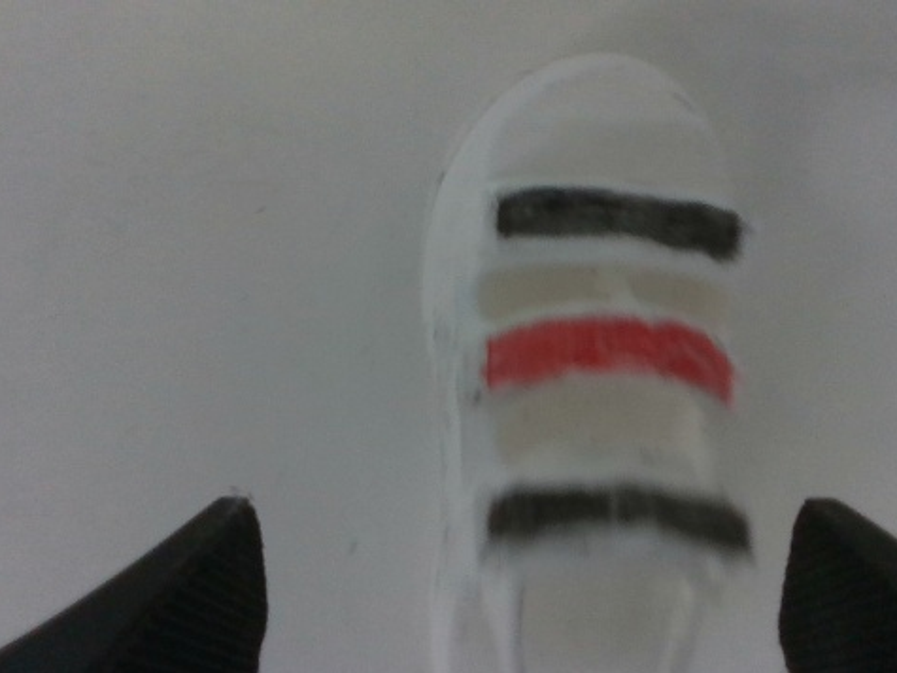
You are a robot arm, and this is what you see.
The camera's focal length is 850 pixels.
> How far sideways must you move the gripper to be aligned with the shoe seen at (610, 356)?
right by 1.6 centimetres
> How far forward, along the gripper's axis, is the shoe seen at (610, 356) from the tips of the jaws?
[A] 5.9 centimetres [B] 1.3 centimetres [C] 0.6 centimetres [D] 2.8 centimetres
[D] 2.8 centimetres
